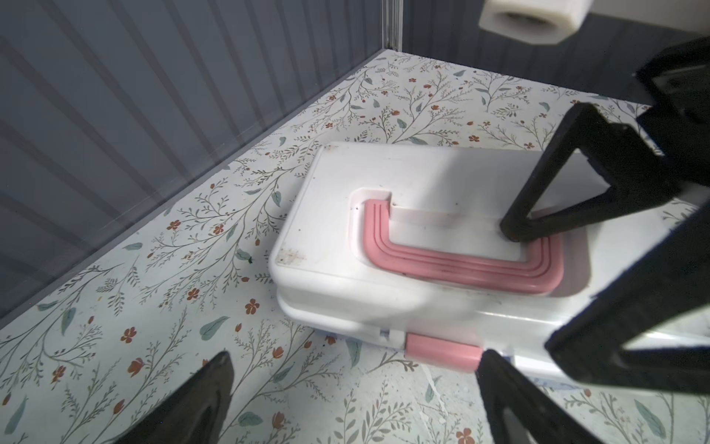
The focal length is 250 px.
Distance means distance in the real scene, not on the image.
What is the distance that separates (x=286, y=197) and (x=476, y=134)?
322 millimetres

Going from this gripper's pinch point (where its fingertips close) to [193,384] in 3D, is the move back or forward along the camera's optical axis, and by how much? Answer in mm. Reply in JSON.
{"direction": "back", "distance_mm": 19}

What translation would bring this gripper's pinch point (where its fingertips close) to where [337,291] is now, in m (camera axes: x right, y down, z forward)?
(-0.010, -0.011, 0.060)

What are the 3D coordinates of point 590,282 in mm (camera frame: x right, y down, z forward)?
(132, 32, 140)

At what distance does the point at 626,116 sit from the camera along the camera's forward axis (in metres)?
0.393

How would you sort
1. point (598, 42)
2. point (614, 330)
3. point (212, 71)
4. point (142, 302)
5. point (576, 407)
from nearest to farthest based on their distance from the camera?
1. point (614, 330)
2. point (576, 407)
3. point (142, 302)
4. point (212, 71)
5. point (598, 42)

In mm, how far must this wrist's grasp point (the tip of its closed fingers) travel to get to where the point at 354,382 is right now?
166

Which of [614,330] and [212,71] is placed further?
[212,71]

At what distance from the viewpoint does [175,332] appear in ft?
0.919

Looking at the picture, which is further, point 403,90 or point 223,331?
point 403,90

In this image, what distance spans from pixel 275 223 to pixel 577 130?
324 mm

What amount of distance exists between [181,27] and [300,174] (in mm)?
248

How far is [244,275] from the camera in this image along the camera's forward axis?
1.021 feet

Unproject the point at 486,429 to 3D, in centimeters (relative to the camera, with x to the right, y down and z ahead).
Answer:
(10.7, 15.9, 20.4)

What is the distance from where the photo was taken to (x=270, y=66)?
47.2 centimetres

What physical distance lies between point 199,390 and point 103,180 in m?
0.439

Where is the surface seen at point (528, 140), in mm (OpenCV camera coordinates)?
(270, -120, 391)

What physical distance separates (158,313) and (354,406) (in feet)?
0.817

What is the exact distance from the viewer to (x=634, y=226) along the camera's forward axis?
15.6 cm

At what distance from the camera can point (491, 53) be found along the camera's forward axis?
1.835ft

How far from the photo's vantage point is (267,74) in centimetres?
47.3

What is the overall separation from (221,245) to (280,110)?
31.4 cm

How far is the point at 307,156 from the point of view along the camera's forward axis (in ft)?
1.409

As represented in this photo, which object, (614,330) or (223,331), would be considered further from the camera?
(223,331)

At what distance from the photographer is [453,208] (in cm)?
17.7

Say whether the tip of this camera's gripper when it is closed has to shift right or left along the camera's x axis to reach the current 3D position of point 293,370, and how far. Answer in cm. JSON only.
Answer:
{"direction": "left", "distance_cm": 6.0}

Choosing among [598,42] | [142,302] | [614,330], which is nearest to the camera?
[614,330]
